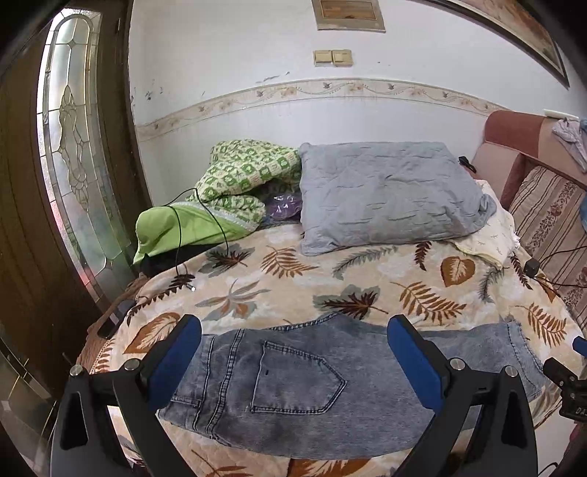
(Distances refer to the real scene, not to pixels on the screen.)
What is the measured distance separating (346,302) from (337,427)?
274 mm

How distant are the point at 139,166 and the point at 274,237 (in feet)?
2.91

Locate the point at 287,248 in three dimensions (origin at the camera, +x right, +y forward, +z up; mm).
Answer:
(-16, 672, 10)

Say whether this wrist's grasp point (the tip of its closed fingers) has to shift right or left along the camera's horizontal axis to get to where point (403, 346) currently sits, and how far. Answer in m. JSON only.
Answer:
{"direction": "right", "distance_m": 0.052}

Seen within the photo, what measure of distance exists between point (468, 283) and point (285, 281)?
47.7cm

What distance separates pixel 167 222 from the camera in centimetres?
59.5

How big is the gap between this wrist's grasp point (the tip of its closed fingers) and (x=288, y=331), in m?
0.27

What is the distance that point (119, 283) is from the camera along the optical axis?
0.83 meters

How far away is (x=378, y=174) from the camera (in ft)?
2.10

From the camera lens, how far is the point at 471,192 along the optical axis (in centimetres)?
52.2

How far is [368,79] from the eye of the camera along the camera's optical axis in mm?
755

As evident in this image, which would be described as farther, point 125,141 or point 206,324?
point 125,141

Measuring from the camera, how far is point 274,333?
36.0cm

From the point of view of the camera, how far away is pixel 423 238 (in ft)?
1.98

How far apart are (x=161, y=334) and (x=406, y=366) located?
1.530 feet

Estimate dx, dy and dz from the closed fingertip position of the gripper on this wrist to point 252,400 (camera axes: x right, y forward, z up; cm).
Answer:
(-5.3, 12.1, -16.4)

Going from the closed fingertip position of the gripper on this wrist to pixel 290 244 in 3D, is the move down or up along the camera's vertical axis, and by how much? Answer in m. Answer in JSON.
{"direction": "up", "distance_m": 0.060}

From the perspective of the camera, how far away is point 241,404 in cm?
24.8

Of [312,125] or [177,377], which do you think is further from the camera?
[312,125]

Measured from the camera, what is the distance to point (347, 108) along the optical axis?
2.768ft

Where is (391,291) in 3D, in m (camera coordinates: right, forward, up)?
(0.225, 0.474, -0.089)

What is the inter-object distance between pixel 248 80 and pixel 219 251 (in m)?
0.81

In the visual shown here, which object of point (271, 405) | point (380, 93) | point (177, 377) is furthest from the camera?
point (380, 93)

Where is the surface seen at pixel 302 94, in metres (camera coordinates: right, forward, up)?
(0.045, 0.831, 0.708)

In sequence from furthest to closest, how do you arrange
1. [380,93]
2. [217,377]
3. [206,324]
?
[380,93] → [206,324] → [217,377]

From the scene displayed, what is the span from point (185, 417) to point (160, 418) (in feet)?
0.26

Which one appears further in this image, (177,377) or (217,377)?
(217,377)
